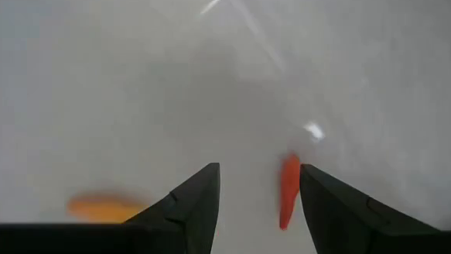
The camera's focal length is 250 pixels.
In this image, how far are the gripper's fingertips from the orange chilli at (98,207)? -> ~0.152m.
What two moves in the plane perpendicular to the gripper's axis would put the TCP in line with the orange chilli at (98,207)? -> 0.119m left, then 0.069m down.
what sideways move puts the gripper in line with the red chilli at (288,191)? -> 0.031m right.
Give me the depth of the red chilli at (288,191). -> ~0.209m.
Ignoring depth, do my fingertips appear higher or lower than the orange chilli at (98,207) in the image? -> Higher.
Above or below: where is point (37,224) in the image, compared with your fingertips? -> Below.
